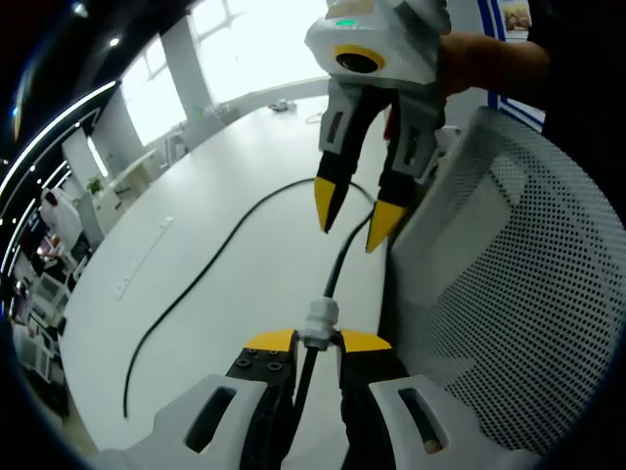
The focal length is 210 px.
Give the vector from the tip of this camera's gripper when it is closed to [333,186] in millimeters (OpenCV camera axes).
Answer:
(9, -98, 42)

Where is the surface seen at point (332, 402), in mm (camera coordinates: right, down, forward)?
(17, 180, 171)

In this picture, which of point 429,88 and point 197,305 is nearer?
point 429,88

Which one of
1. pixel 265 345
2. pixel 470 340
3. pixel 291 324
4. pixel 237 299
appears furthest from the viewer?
pixel 237 299

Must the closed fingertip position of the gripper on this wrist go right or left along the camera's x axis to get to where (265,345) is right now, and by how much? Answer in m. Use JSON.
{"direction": "left", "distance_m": 0.027}

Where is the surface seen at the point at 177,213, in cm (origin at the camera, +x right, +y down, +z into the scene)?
(-42.0, -7.0, 52.4)

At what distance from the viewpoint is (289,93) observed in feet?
6.11

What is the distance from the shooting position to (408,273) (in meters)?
0.24

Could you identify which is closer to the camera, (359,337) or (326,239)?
(359,337)

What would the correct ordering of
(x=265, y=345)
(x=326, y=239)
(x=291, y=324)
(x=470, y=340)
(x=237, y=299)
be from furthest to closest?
(x=326, y=239)
(x=237, y=299)
(x=291, y=324)
(x=470, y=340)
(x=265, y=345)

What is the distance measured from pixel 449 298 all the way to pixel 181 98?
133.58 inches

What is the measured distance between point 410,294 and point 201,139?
157.8 centimetres

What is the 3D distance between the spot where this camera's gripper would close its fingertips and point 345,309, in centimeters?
14.3

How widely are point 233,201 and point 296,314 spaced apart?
1.156 feet

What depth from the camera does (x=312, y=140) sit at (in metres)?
0.68

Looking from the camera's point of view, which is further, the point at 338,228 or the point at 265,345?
the point at 338,228

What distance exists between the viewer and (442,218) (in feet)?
0.62

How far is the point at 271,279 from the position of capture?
0.998 feet

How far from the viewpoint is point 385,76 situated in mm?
90

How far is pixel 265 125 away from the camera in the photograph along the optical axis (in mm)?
1012

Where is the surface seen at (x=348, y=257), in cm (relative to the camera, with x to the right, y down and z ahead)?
(4.8, 3.0, 30.6)

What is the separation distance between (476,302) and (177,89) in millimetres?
3456

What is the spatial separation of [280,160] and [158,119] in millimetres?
3491

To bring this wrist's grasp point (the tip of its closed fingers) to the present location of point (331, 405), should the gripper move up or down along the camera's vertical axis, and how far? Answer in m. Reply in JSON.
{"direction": "down", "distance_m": 0.124}

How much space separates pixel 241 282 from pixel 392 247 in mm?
242

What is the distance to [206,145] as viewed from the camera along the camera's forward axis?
42.13 inches

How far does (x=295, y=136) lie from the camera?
74.8 cm
